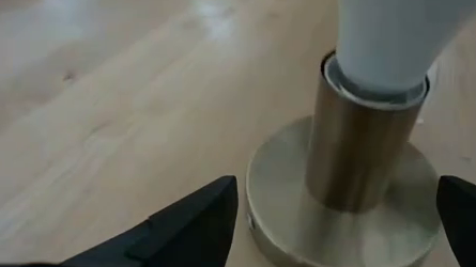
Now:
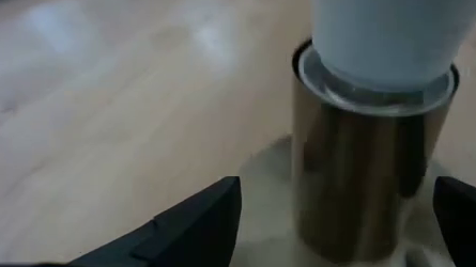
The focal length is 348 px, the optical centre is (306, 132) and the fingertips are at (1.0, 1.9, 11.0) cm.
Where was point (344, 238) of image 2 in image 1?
[339, 194]
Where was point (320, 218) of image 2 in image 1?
[326, 178]
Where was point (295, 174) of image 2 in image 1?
[311, 146]
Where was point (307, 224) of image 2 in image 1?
[314, 182]
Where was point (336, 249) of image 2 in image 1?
[332, 203]
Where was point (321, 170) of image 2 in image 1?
[329, 144]
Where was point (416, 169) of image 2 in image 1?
[395, 148]
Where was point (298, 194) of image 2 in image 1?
[311, 162]
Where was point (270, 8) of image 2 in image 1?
[287, 4]
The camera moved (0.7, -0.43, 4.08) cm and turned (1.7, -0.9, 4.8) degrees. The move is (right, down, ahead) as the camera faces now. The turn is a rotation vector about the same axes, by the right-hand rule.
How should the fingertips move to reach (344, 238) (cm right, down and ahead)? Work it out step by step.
In image 1: (339, 194)
Lens distortion: small
Without the rotation = (339, 194) rotated by (-1.7, 0.9, -4.8) degrees = (350, 202)
Disparity in y = 202 - 238 = -36 px
Pixels from centre = 202 - 132 = 70 px
Depth = (focal length × move down - pixels from centre × move ahead) / disparity = (348 × (-0.43) - 70 × 4.08) / (-36) = (-149.64 - 285.6) / (-36) = -435.24 / (-36) = 12.1 cm
Right of the camera = (x - centre x) × depth / focal length = (344 - 306) × 12.1 / 348 = 1.3 cm
Down from the camera = (y - centre y) × depth / focal length = (238 - 132) × 12.1 / 348 = 3.7 cm
Offset = (right, down, depth) - fingertips = (1.3, 3.7, 12.1) - (1.0, 1.9, 11.0) = (0.3, 1.8, 1.1) cm
If I closed now, would that point be between the fingertips? no
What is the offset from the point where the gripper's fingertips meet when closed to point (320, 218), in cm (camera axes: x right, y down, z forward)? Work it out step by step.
In image 1: (326, 178)
Lens distortion: small
Without the rotation = (326, 178) rotated by (-1.7, 0.9, -4.8) degrees = (336, 187)
Disparity in y = 187 - 218 = -31 px
Pixels from centre = 187 - 132 = 55 px
Depth = (focal length × move down - pixels from centre × move ahead) / disparity = (348 × (-0.43) - 55 × 4.08) / (-31) = (-149.64 - 224.4) / (-31) = -374.04 / (-31) = 12.1 cm
Right of the camera = (x - centre x) × depth / focal length = (320 - 306) × 12.1 / 348 = 0.5 cm
Down from the camera = (y - centre y) × depth / focal length = (218 - 132) × 12.1 / 348 = 3.0 cm
Offset = (right, down, depth) - fingertips = (0.5, 3.0, 12.1) - (1.0, 1.9, 11.0) = (-0.5, 1.1, 1.1) cm
If I closed now, would that point be between the fingertips? maybe
